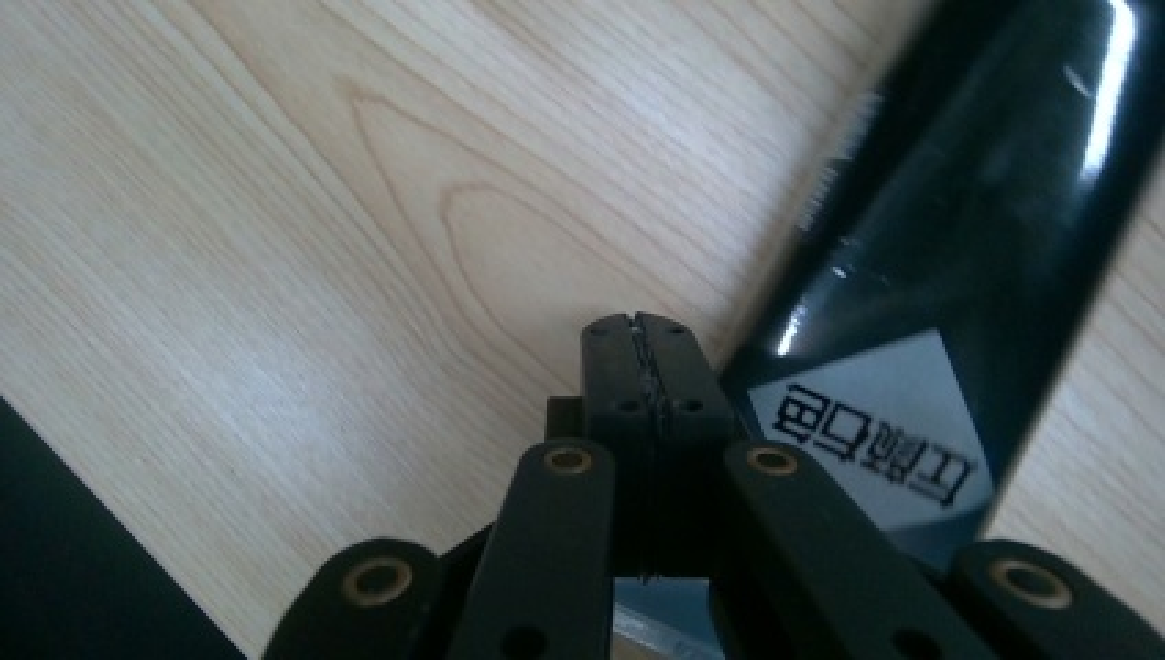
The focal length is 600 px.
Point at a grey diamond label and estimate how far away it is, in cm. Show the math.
Location: (872, 411)
Edge pixels: (844, 358), (901, 527)
Size in the image = sqrt((901 - 844)^2 + (527 - 358)^2) = 178 px
Physical size: about 2.7 cm
Depth = focal length * physical size / size in the image = 600 * 2.7 / 178 = 9.1 cm
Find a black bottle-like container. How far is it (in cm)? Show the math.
Location: (897, 361)
Edge pixels: (824, 171), (1087, 303)
Size in the image = sqrt((1087 - 824)^2 + (303 - 171)^2) = 294 px
Physical size: about 4.4 cm
Depth = focal length * physical size / size in the image = 600 * 4.4 / 294 = 9.0 cm
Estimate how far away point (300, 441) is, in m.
0.124
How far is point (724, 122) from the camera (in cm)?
11.5
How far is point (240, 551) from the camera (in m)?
0.126
